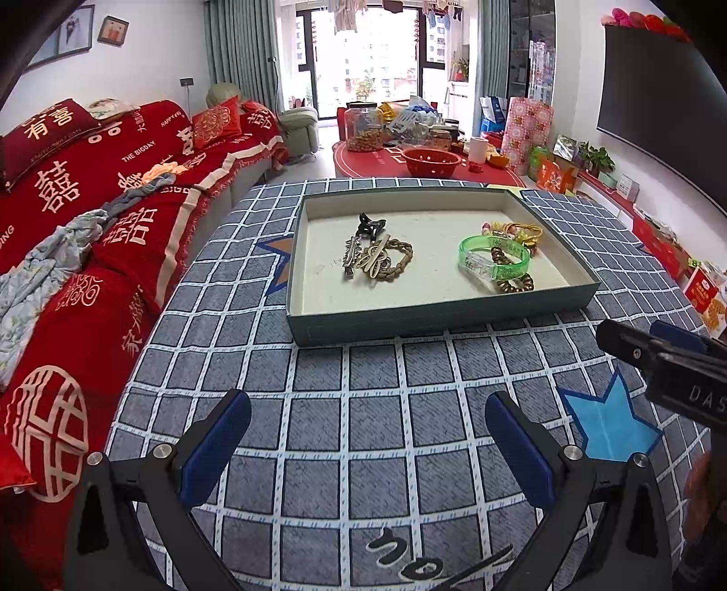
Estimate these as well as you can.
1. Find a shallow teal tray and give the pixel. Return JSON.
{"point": [432, 321]}
